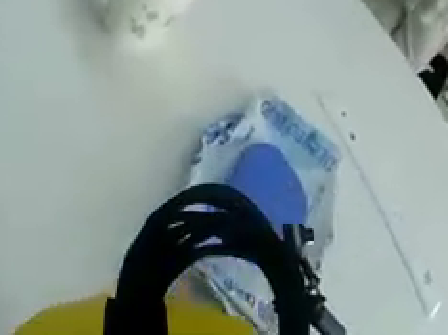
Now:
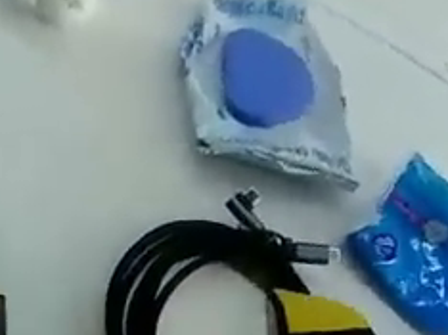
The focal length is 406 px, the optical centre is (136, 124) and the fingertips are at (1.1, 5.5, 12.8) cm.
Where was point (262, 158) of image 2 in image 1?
[212, 289]
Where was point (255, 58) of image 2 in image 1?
[265, 181]
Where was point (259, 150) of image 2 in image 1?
[213, 278]
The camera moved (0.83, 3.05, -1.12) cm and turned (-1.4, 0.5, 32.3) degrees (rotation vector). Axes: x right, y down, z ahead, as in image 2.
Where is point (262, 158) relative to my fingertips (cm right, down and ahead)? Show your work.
Same point in image 1: (212, 289)
Lens distortion: too large to triangulate
Estimated depth ≈ 22.6 cm
Right of the camera ≈ 7.3 cm
Down from the camera ≈ 2.0 cm
Offset = (right, down, depth) − fingertips = (7.3, 2.0, 22.6) − (1.1, 5.5, 12.8) = (6.2, -3.5, 9.8) cm
Between the fingers? no
